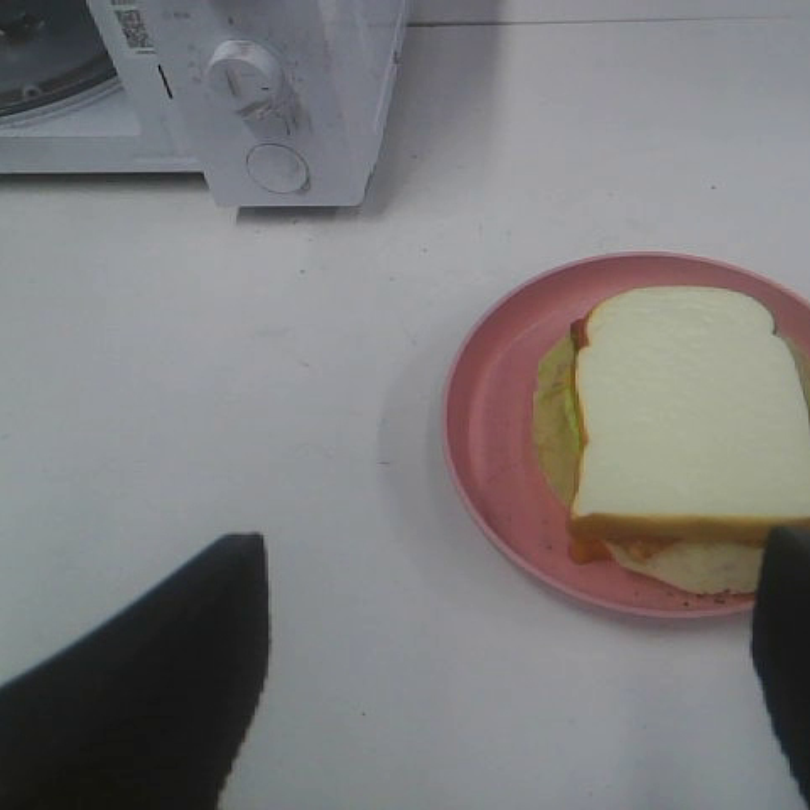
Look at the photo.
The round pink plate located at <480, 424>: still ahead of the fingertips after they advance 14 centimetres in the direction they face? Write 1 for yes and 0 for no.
1
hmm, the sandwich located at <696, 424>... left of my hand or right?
right
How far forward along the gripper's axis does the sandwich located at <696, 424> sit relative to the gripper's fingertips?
approx. 23.0 centimetres
